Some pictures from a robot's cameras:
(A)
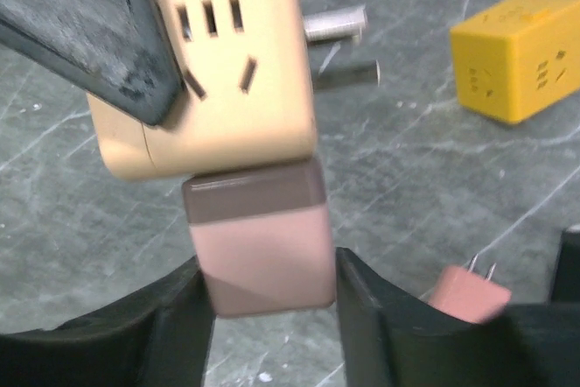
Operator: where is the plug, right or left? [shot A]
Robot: right
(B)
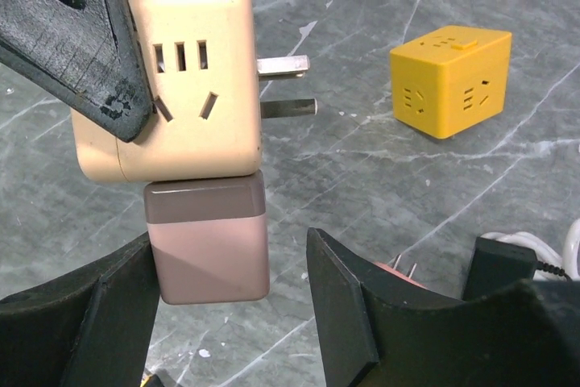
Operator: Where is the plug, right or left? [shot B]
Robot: left
